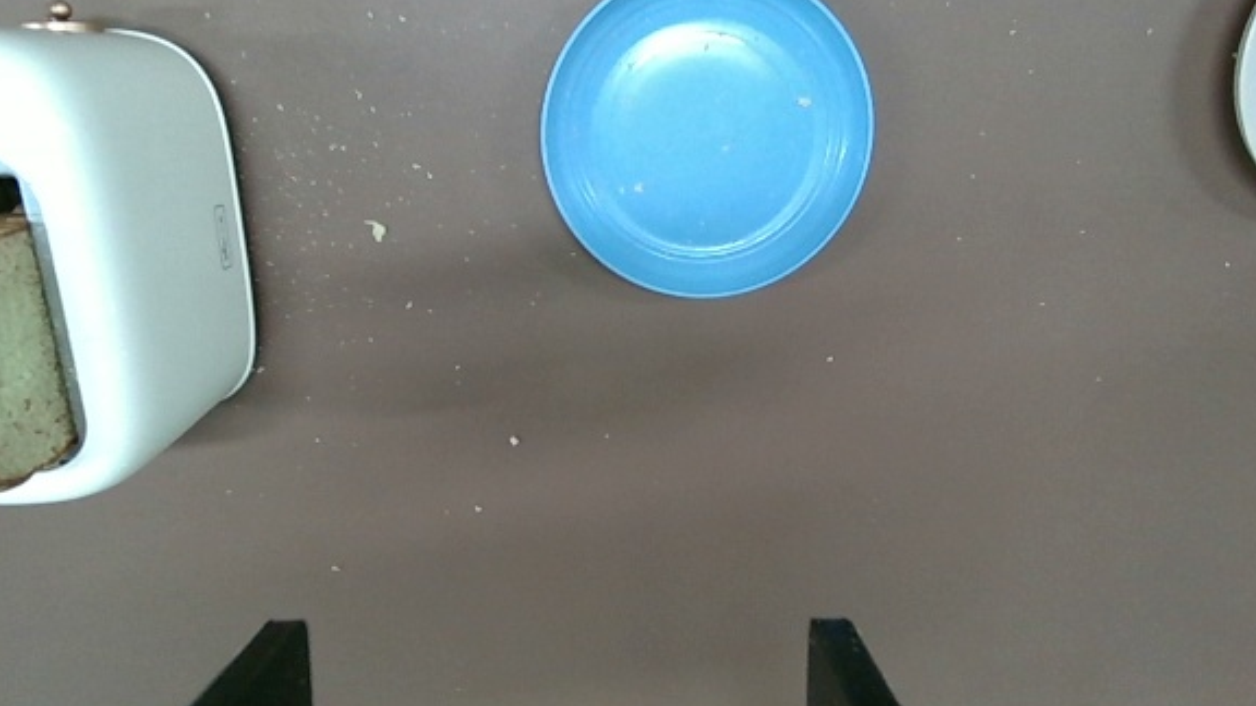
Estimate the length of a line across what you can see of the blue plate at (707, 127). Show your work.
True span: about 20.0 cm
Edge pixels: (539, 129), (875, 129)
Apparent span = 875 - 539 = 336 px
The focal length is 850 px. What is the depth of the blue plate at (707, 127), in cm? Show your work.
Distance from the camera = focal length * true span / apparent span = 850 * 20.0 / 336 = 50.6 cm
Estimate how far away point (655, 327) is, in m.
0.562
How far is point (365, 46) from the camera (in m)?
0.503
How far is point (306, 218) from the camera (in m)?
0.531
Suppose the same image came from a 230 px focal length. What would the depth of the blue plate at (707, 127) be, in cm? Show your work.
Distance from the camera = focal length * true span / apparent span = 230 * 20.0 / 336 = 13.7 cm
